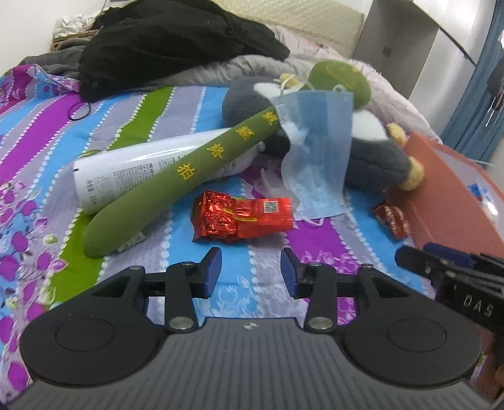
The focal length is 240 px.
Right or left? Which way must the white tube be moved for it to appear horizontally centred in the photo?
right
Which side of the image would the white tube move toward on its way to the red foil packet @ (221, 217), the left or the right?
right
